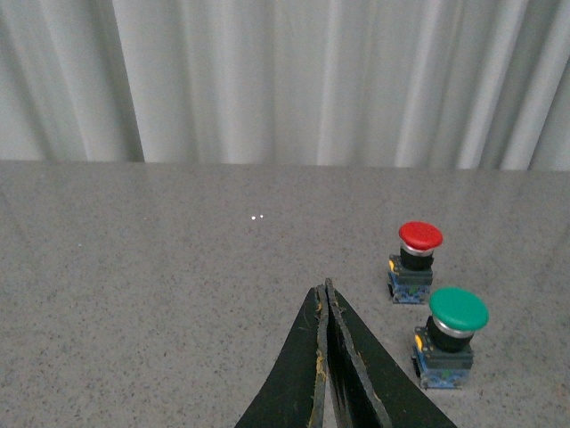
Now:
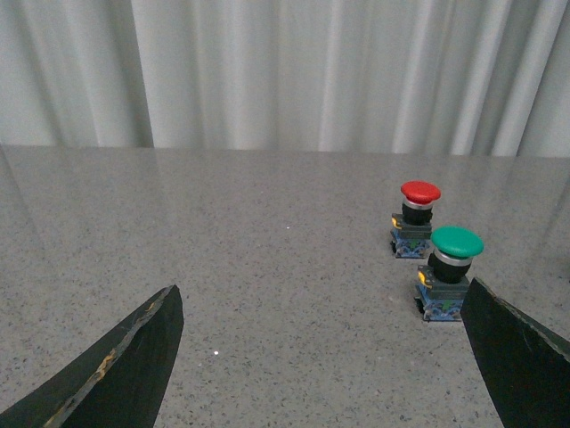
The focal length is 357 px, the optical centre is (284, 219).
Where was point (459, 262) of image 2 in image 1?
[459, 334]
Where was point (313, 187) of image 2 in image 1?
[309, 211]
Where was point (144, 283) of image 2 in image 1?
[120, 337]
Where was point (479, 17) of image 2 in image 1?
[491, 22]
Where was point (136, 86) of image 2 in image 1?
[125, 96]
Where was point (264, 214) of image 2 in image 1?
[254, 246]
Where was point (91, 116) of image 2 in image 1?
[79, 128]
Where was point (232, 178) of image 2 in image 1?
[224, 200]
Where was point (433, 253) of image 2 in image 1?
[431, 318]
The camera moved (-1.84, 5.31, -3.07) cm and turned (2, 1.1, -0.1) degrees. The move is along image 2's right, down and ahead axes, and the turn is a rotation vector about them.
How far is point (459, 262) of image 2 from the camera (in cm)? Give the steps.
In image 1: (459, 334)
Lens distortion: small
Without the rotation = (459, 334) rotated by (-2, -1.1, 0.1) degrees = (452, 347)
Shift in y = 347 − 262 = 85 px
Pixels from centre = 347 − 219 = 128 px
Depth = (focal length × move down − pixels from centre × move ahead) / shift = (357 × 5.31 − 128 × (-3.07)) / 85 = (1895.67 − (-392.96)) / 85 = 2288.63 / 85 = 26.9 cm
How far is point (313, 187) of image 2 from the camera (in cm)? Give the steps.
In image 1: (309, 211)
Lens distortion: small
Without the rotation = (309, 211) rotated by (-2, -1.1, 0.1) degrees = (302, 224)
Shift in y = 224 − 187 = 37 px
Pixels from centre = 224 − 219 = 5 px
Depth = (focal length × move down − pixels from centre × move ahead) / shift = (357 × 5.31 − 5 × (-3.07)) / 37 = (1895.67 − (-15.35)) / 37 = 1911.02 / 37 = 51.6 cm
